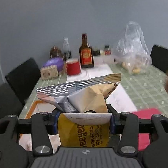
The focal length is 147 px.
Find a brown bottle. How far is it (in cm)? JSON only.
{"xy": [85, 53], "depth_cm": 102.0}
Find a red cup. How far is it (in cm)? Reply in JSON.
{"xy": [73, 67], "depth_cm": 92.6}
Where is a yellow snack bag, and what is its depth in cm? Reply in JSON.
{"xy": [85, 129], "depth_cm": 10.9}
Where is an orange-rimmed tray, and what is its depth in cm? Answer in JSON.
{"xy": [35, 105], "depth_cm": 42.5}
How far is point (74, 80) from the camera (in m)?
0.867
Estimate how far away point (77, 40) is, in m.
1.172
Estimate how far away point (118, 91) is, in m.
0.667
